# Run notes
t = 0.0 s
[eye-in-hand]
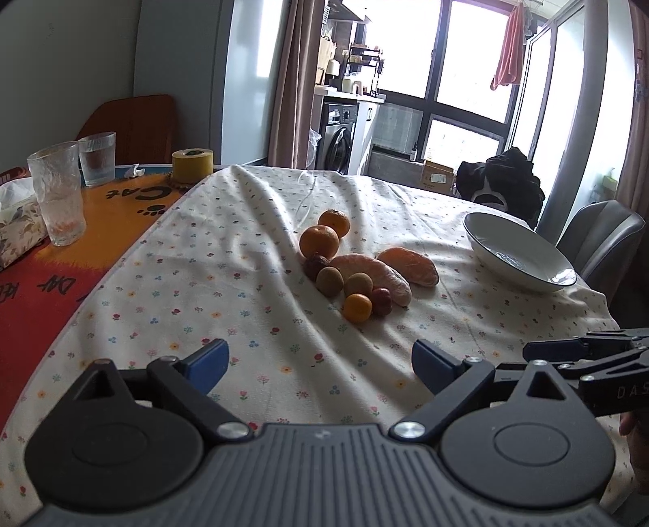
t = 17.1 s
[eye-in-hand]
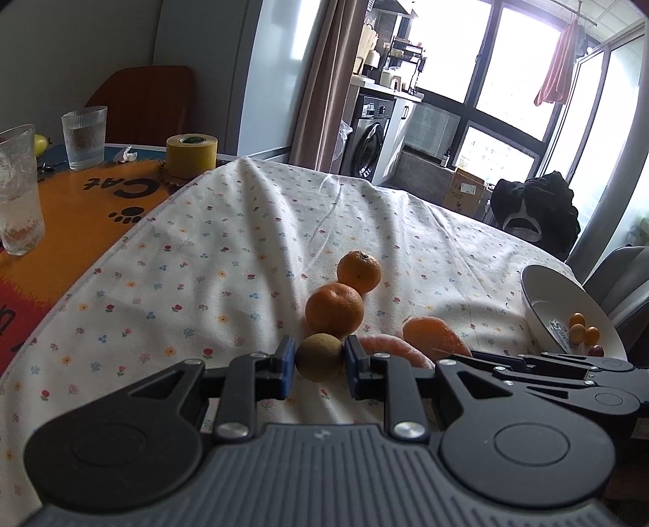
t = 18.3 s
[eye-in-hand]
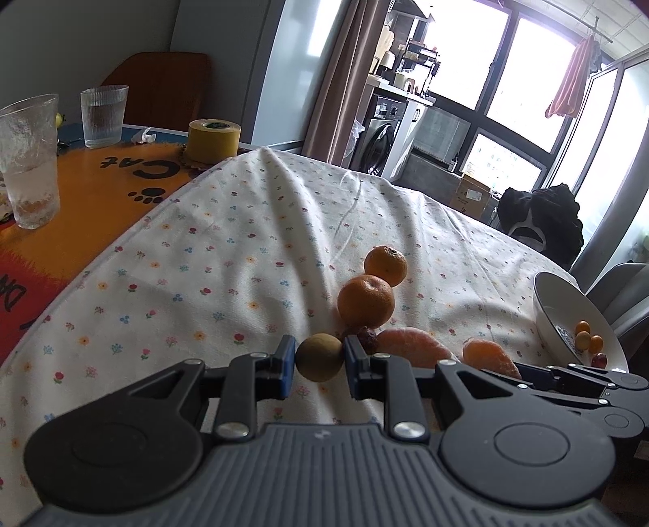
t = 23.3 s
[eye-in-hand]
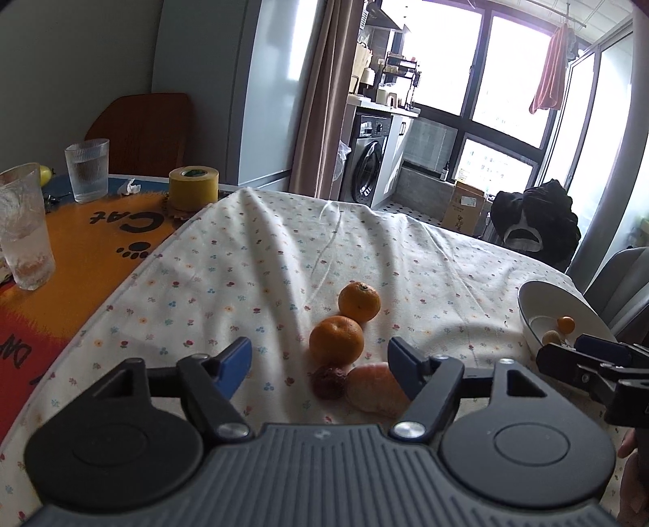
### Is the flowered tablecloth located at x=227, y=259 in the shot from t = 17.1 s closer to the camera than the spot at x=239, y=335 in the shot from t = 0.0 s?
no

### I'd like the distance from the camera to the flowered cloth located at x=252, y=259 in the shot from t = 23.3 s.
approx. 336 millimetres

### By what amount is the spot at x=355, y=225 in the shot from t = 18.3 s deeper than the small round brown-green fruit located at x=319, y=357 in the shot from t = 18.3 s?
approx. 217 millimetres

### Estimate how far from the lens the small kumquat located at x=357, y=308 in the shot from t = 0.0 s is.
approx. 252 millimetres

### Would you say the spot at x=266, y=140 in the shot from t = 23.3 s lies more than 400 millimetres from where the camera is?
yes

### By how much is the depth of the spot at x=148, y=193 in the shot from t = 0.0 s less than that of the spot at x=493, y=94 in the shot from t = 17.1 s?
1571 millimetres

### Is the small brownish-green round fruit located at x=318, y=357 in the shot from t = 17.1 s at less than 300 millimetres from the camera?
yes

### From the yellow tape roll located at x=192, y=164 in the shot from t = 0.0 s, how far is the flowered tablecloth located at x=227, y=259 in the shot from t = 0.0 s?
approx. 283 millimetres

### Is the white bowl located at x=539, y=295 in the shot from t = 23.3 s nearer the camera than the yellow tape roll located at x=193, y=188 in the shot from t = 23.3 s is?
yes

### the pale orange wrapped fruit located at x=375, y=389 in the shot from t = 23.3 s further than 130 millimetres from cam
yes

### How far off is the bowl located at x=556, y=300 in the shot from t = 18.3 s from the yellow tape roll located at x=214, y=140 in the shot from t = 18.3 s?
approx. 537 millimetres

